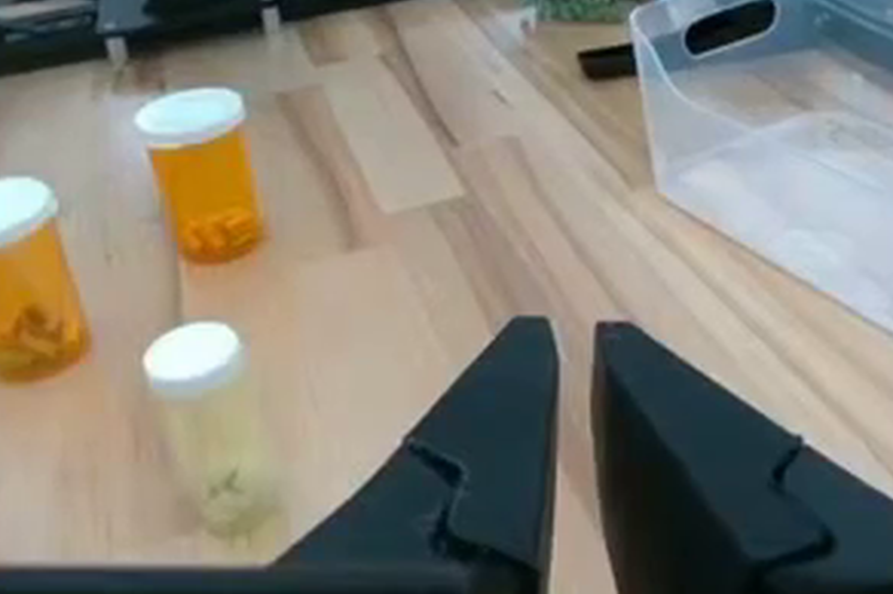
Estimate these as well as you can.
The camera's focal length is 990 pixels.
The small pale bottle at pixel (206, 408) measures 3 cm across.
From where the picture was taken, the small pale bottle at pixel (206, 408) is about 28 cm away.
